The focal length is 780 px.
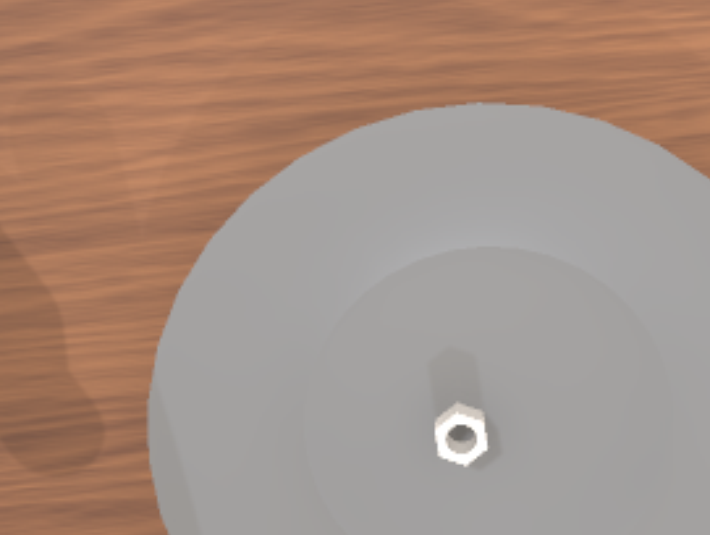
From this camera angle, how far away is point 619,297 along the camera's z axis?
0.809 ft

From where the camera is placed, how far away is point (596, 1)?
0.752ft

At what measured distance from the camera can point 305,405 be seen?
0.892 ft

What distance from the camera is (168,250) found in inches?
10.64

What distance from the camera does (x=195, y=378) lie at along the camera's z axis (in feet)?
0.867
